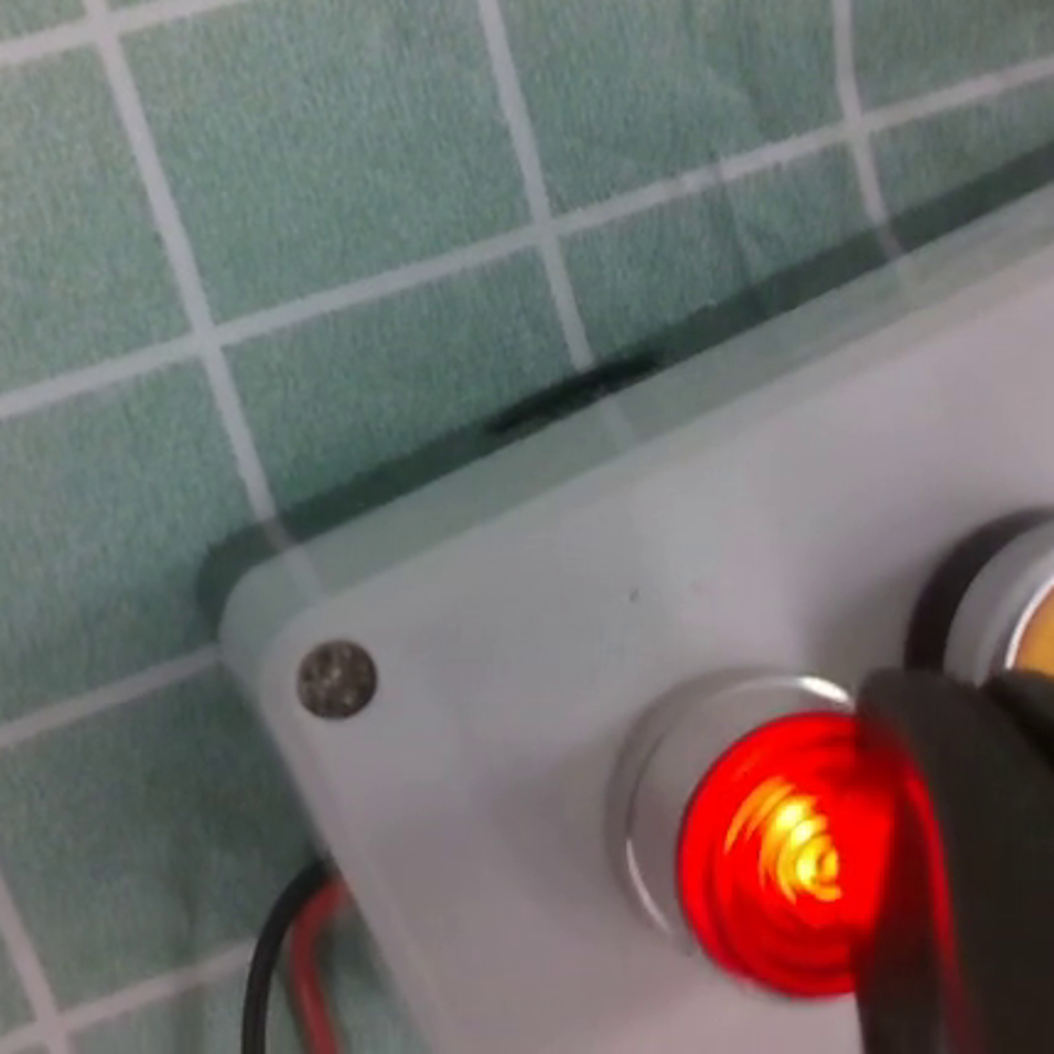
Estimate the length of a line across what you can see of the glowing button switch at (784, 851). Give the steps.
Actual size ~ 2.1 cm
Edges: (758, 983), (812, 713)
Apparent size = sqrt((812 - 758)**2 + (983 - 713)**2) = 275 px
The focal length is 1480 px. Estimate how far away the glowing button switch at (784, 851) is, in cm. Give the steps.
Distance = focal length * actual size / apparent size = 1480 * 2.1 / 275 = 11.3 cm
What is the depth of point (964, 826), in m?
0.093
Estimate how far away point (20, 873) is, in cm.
18.2
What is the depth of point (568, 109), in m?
0.185
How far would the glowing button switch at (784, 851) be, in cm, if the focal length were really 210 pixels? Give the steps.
Distance = focal length * actual size / apparent size = 210 * 2.1 / 275 = 1.6 cm
